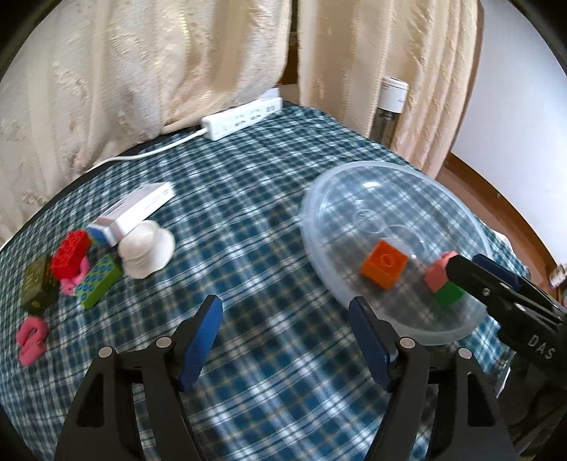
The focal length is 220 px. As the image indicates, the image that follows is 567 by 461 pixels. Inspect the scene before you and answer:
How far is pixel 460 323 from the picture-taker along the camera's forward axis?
0.150 meters

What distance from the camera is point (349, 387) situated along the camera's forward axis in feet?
0.416

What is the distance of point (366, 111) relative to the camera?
0.461 m

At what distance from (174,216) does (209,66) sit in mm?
341

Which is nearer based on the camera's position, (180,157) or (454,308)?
(454,308)

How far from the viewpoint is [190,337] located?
7.7 centimetres

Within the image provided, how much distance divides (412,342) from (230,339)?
0.419ft

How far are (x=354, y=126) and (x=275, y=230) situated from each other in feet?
1.500

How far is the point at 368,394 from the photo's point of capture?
4.81 inches

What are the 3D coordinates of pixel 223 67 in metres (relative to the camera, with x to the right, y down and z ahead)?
(-0.116, -0.327, 0.306)

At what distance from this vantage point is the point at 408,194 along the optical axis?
0.865ft

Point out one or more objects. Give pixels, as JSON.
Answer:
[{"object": "dark olive block", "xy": [35, 287]}, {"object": "red brick", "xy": [71, 254]}, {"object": "green-and-blue studded brick", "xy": [97, 280]}]

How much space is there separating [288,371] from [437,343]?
11.0cm

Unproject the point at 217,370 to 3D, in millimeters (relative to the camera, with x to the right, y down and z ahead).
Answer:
(-49, 96, 135)

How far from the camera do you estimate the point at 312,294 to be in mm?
176

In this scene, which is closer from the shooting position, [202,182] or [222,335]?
[222,335]

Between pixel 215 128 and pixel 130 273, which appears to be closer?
pixel 130 273

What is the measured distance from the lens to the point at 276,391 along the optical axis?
12.7cm
